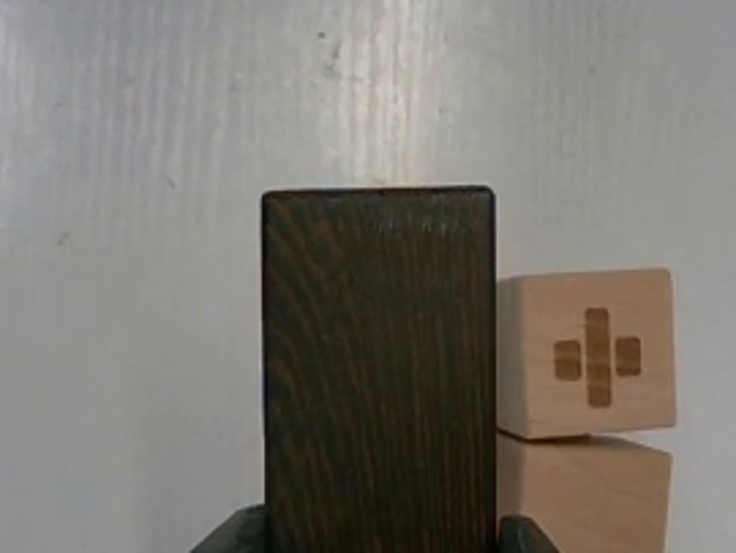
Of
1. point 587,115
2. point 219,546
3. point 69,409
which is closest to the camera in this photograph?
point 219,546

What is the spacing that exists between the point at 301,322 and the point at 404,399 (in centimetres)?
1.6

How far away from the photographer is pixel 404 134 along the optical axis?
1.028ft

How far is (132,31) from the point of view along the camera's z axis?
1.000ft

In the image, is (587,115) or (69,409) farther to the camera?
(587,115)

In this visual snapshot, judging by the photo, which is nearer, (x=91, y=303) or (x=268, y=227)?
(x=268, y=227)

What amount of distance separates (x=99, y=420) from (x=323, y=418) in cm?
18.0

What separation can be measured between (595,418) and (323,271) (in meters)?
0.078

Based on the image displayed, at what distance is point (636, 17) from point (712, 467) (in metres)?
0.137

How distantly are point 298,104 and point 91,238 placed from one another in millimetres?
68

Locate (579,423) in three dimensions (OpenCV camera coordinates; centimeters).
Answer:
(3.9, 2.7, 19.4)

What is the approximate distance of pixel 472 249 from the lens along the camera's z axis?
13.8 centimetres

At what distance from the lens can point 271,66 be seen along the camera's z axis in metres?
0.309

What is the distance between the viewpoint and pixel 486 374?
0.444ft

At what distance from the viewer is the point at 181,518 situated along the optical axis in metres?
0.302

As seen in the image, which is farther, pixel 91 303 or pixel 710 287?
pixel 710 287

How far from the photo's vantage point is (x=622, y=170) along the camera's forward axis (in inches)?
12.63

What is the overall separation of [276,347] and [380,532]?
1.06 inches

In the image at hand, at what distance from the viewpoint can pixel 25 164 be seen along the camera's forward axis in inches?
11.82

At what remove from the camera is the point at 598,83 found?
12.63 inches

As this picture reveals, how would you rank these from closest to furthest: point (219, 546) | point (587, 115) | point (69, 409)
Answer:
1. point (219, 546)
2. point (69, 409)
3. point (587, 115)

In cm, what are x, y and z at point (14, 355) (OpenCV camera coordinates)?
(-9.6, 2.2, 29.8)

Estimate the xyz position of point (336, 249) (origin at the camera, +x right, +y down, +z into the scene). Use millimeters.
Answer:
(-4, -3, 138)
